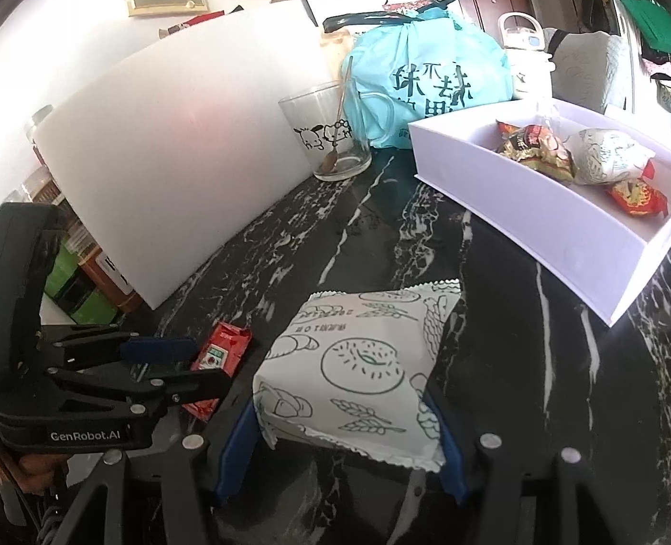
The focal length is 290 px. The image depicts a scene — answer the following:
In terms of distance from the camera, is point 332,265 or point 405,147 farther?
point 405,147

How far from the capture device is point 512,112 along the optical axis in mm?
257

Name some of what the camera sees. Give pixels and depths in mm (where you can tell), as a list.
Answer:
- white bread packet [357, 361]: 90 mm
- teal bag [429, 84]: 242 mm
- white open box [534, 218]: 149 mm
- glass mug [329, 132]
- white board [176, 165]: 250 mm

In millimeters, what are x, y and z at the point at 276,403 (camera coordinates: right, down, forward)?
(-21, 45, 94)

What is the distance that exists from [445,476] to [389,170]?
0.303m

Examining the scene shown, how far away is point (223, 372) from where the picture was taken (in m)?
0.157

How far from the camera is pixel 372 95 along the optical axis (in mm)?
284

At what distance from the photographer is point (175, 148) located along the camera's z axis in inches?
9.57

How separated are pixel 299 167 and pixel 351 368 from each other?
1.025 feet

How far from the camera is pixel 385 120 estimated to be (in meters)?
0.310

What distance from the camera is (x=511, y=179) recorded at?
15.4 cm

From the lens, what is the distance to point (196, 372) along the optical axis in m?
0.144

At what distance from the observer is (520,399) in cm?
10.9

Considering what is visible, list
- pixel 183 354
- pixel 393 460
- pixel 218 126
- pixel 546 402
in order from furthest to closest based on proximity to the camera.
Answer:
pixel 218 126
pixel 183 354
pixel 546 402
pixel 393 460

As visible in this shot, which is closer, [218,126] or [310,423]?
[310,423]

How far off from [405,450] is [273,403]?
48mm

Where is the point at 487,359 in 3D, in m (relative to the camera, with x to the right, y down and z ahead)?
(0.077, 0.043, 0.130)

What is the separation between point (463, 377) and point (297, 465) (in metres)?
0.093
